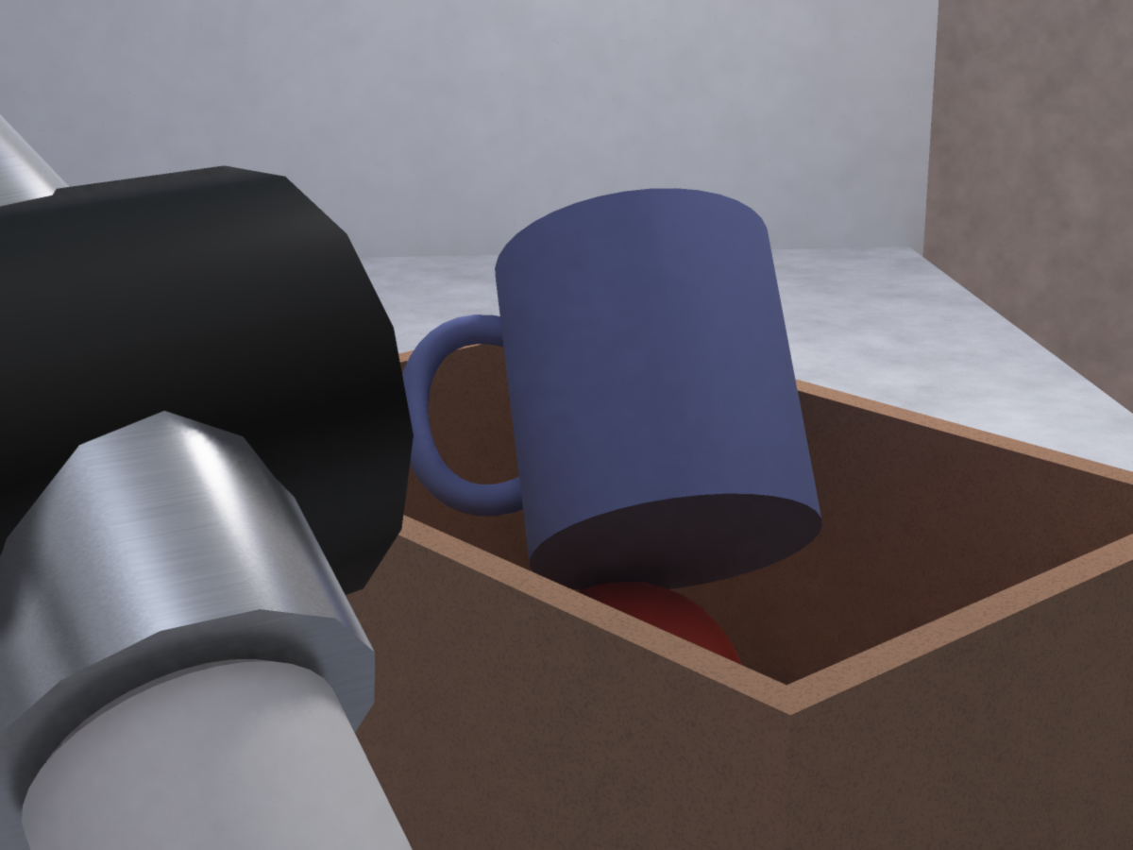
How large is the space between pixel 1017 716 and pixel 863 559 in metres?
0.17

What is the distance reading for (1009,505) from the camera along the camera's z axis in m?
0.56

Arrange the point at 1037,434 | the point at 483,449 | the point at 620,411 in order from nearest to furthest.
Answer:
the point at 620,411 → the point at 483,449 → the point at 1037,434

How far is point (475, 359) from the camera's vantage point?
0.68 metres

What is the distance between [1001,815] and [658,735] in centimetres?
10.1

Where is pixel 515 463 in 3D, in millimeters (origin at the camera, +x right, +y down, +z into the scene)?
(-21, 15, 705)

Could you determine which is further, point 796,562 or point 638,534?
point 796,562

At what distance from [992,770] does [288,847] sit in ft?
0.82

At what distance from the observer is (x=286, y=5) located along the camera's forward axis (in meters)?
1.34

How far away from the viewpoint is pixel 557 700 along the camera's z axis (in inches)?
17.46

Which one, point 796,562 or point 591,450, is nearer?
point 591,450

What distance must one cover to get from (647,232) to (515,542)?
0.721 feet

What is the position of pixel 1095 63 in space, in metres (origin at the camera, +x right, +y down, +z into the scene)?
(0.837, -0.571, 2.755)

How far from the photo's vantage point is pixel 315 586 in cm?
27.4

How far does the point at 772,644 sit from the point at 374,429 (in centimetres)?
36.8

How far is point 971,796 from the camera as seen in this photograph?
1.438 feet

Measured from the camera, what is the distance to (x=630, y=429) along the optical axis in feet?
1.66

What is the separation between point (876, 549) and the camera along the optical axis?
605 mm

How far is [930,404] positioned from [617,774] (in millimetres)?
623

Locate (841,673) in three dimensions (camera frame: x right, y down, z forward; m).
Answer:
(0.063, 0.057, 0.400)

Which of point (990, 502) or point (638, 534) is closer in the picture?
point (638, 534)

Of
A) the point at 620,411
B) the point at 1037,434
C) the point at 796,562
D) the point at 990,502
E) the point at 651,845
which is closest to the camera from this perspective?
the point at 651,845

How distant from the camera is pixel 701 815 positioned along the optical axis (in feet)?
1.34
